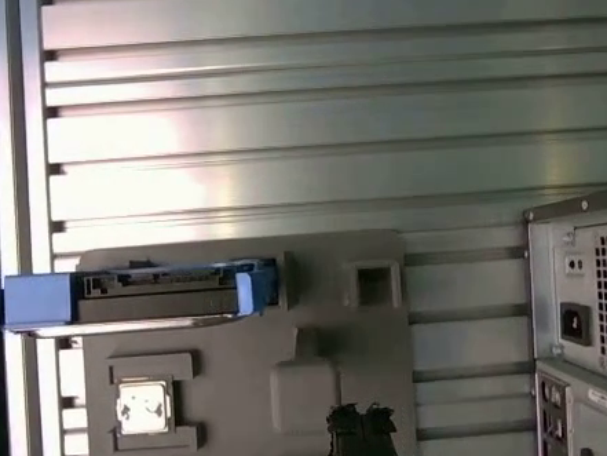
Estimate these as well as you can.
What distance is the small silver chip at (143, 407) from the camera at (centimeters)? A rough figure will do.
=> ~35 centimeters
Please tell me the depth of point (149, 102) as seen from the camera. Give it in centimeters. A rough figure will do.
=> ~38 centimeters
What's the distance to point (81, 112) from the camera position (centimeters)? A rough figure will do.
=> ~38 centimeters
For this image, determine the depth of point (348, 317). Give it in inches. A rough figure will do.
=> ~14 inches
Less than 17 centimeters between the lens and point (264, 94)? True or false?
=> False
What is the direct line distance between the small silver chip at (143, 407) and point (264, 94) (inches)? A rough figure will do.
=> ~9 inches
